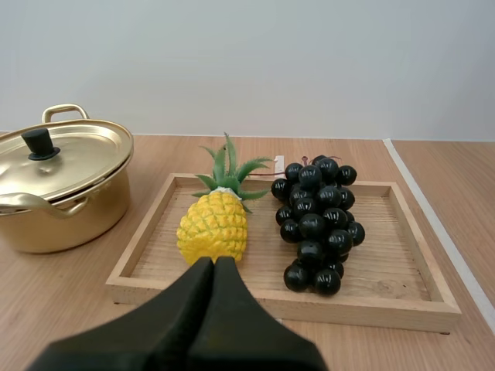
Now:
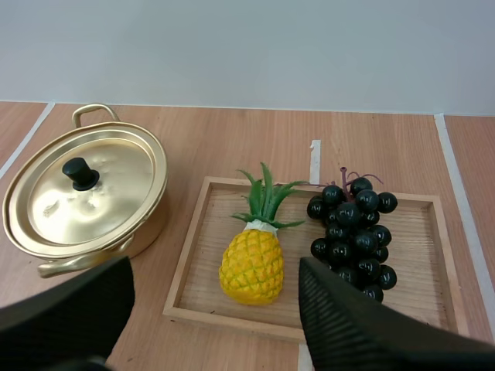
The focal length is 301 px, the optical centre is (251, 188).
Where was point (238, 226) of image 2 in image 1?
hidden
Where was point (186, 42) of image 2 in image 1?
[163, 68]
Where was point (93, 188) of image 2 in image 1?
[50, 160]
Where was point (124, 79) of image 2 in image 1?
[102, 105]
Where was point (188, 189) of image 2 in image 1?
[151, 191]
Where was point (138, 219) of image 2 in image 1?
[92, 179]
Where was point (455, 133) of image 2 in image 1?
[402, 150]
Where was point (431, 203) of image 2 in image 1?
[389, 188]
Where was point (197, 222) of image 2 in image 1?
[158, 206]
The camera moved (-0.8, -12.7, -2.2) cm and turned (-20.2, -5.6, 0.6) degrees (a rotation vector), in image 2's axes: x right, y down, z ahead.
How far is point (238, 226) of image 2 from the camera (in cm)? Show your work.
Match in image 1: hidden, so can't triangulate
Estimated depth ≈ 33.5 cm
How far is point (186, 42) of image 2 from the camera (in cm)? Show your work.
Match in image 1: (163, 68)
Lens distortion: small
With the camera's turn undone = (163, 68) rotated by (20.2, 5.6, -0.6) degrees = (175, -75)
Parallax in y = -75 - 42 = -117 px
Pixels from centre = -75 - 188 = -263 px
Depth = (focal length * move down - pixels from centre * move ahead) / parallax = (301 * (-12.7) - (-263) * (-2.2)) / (-117) = (-3822.7 - 578.6) / (-117) = -4401.3 / (-117) = 37.6 cm
